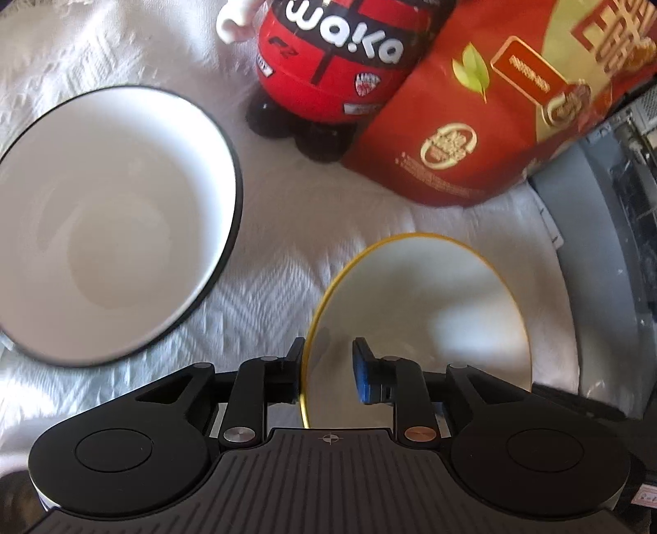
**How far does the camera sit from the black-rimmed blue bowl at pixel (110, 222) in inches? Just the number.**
6.1

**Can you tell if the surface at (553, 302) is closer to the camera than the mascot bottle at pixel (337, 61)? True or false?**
False.

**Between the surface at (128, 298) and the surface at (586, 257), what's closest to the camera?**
surface at (128, 298)

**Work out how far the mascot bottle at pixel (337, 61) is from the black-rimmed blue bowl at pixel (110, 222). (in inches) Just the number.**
6.3

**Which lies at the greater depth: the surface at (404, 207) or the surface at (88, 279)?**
surface at (404, 207)

